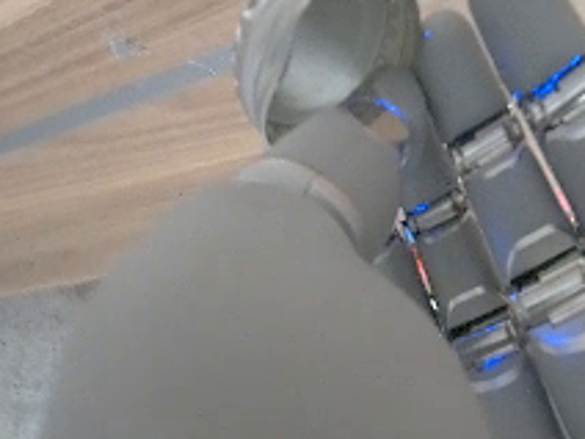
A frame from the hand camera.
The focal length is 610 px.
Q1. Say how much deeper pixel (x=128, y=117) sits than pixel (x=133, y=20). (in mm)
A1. 66

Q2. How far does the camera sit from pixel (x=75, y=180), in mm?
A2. 463

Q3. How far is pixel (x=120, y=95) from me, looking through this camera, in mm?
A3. 380

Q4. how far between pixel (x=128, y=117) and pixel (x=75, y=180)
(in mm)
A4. 91

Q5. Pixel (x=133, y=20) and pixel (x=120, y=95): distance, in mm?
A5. 59

